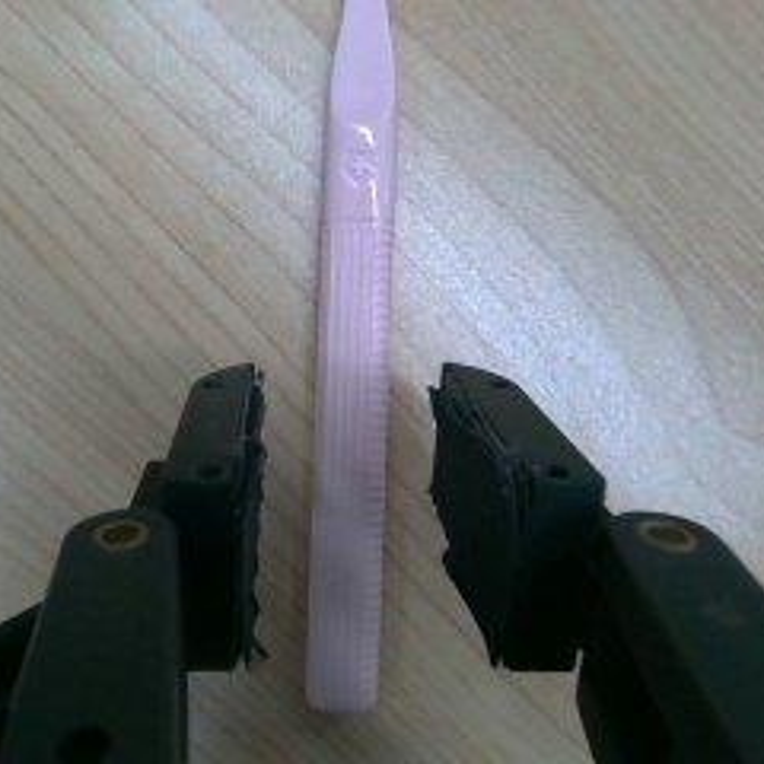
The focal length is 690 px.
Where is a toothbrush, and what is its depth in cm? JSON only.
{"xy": [351, 268], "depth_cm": 12.3}
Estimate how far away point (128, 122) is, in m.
0.13
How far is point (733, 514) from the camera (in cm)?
12.4
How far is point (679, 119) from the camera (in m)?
0.12
